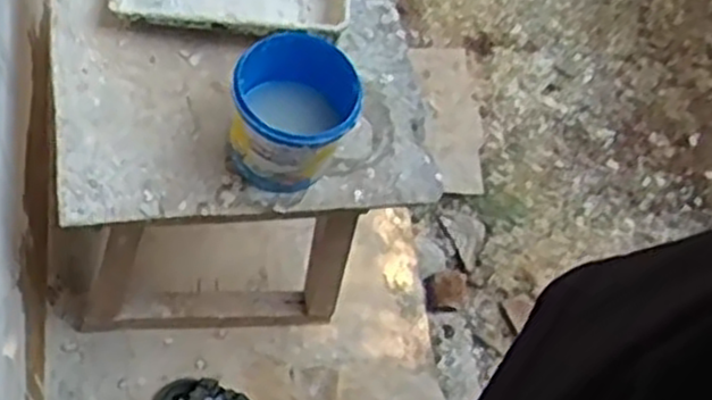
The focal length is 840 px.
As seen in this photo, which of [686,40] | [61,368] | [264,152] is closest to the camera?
[264,152]

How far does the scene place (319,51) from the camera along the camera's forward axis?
1.120m

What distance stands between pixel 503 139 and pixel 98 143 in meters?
1.234

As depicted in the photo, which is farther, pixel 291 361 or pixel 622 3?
pixel 622 3

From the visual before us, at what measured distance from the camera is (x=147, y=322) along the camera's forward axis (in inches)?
60.22

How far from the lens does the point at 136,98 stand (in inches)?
47.24

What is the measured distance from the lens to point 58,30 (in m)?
1.221

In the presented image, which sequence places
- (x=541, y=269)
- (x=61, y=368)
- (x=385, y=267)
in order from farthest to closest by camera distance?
(x=541, y=269) > (x=385, y=267) > (x=61, y=368)

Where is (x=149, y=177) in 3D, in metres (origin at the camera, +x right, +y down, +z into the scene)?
(-0.285, -0.030, 1.133)

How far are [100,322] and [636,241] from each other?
4.153 ft

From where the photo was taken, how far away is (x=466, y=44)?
2.267 metres

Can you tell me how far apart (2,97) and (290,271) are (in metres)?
0.711

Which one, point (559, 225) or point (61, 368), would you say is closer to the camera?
point (61, 368)

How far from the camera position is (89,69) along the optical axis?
3.914ft

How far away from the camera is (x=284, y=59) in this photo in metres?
1.121

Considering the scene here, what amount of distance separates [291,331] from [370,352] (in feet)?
0.522

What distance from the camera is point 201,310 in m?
1.571

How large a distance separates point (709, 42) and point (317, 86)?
166.9cm

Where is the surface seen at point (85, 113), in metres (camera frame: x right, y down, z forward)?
(-0.386, -0.124, 1.159)

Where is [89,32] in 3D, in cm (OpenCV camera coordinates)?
(-40.3, -25.4, 122.3)

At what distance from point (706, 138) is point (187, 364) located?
58.84 inches

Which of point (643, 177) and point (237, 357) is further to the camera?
point (643, 177)

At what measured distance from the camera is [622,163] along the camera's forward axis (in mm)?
2212
